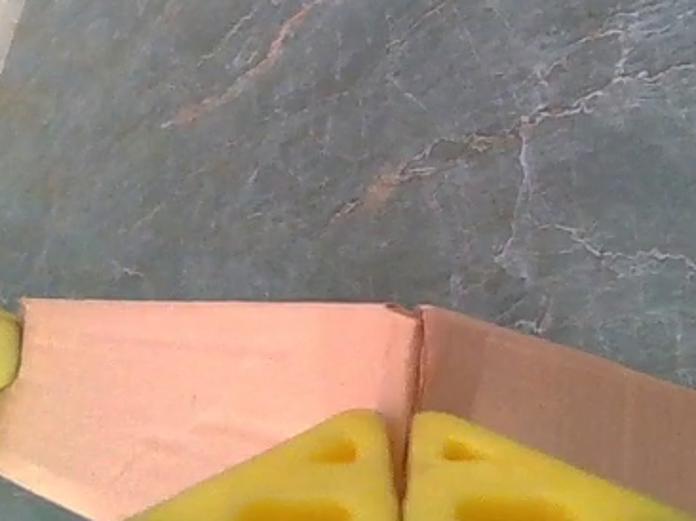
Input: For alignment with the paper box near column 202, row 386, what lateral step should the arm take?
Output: Left by 1.3 in.
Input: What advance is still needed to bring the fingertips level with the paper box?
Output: 0.9 in.
